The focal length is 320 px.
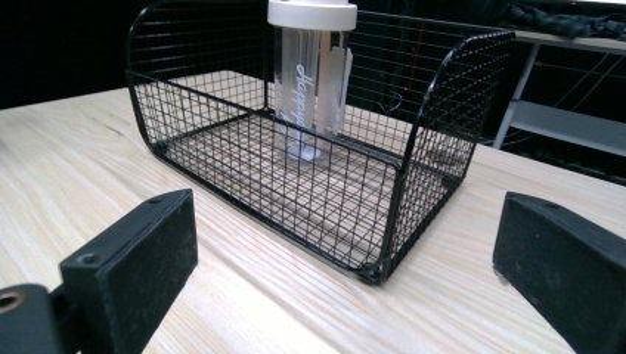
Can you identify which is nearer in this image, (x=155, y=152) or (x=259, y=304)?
(x=259, y=304)

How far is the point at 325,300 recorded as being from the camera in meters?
0.23

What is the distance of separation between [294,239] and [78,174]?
9.95 inches

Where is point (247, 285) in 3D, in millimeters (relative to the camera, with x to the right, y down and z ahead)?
(-47, 79, 233)

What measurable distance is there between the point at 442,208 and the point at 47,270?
0.34 metres

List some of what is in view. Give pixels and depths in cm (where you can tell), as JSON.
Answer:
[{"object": "basket", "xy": [310, 183]}, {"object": "tumbler", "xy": [310, 81], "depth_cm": 31.1}]

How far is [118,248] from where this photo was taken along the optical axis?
61 mm

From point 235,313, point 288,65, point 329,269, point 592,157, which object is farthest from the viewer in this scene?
point 592,157

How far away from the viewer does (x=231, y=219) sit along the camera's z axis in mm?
296

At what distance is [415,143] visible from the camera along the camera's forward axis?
0.18m

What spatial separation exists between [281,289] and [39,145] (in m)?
0.37

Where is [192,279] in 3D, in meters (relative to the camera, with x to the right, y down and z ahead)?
(-0.088, 0.076, 0.235)

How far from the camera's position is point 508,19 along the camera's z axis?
1.29 meters

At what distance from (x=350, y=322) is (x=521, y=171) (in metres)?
0.33

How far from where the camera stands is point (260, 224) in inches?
11.49

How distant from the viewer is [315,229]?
0.29 metres

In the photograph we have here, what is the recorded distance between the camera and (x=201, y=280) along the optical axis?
0.23m
